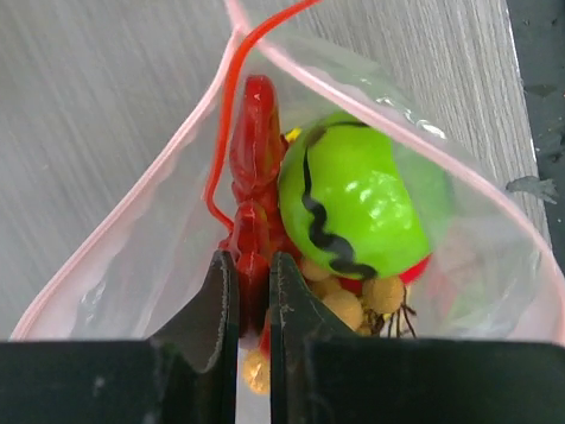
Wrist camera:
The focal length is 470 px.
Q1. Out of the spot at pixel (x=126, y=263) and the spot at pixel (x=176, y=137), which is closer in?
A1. Between the spot at pixel (x=176, y=137) and the spot at pixel (x=126, y=263), the nearer to the camera turns out to be the spot at pixel (x=176, y=137).

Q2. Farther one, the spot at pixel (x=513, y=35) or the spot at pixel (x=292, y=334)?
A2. Of the spot at pixel (x=513, y=35) and the spot at pixel (x=292, y=334), the camera is farther from the spot at pixel (x=513, y=35).

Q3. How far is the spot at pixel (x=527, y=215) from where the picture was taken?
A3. Looking through the camera, the spot at pixel (x=527, y=215) is about 36.7 centimetres away.

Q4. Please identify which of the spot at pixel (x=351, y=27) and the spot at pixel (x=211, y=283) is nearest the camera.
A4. Looking at the spot at pixel (x=351, y=27) and the spot at pixel (x=211, y=283), what sits nearer the lens is the spot at pixel (x=211, y=283).

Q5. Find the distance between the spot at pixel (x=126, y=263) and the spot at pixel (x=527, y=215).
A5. The real-world distance between the spot at pixel (x=126, y=263) and the spot at pixel (x=527, y=215) is approximately 37.4 centimetres.

